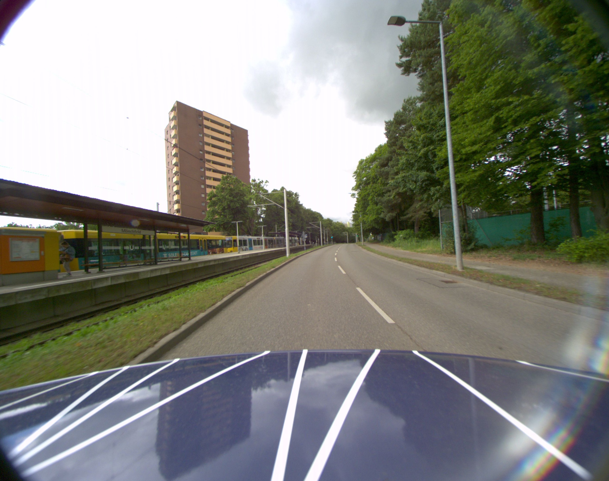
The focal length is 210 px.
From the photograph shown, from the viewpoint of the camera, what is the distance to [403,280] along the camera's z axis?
829 cm

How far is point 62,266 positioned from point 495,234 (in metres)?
23.1

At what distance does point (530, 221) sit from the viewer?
12275 mm

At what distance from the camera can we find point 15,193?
6.98m

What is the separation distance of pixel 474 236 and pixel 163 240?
2373 cm

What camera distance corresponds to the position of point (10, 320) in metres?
6.05

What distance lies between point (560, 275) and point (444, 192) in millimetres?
6329

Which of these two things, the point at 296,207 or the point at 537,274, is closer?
the point at 537,274

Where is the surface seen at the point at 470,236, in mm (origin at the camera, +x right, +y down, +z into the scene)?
(9385, -360, 12191)

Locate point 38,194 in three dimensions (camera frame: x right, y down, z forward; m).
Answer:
(-8.88, -1.61, 7.09)

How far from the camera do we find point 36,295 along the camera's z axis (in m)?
6.10

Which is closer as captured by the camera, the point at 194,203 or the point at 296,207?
the point at 194,203

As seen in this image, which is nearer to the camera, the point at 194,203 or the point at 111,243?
the point at 111,243

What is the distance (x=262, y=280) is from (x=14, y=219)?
9507 mm

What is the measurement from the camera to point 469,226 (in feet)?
42.1

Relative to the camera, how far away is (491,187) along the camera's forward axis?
9.24m

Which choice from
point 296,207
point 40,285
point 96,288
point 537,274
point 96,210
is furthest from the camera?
point 296,207

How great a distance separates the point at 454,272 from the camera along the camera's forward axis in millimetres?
8375

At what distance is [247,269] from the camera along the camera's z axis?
1875cm

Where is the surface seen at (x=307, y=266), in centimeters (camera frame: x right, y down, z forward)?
(11, 150, 1341)

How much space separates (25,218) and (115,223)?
333 cm

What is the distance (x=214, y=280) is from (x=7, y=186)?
27.8 feet

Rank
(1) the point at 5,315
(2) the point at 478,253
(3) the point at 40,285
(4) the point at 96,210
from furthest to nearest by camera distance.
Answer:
(2) the point at 478,253
(4) the point at 96,210
(3) the point at 40,285
(1) the point at 5,315
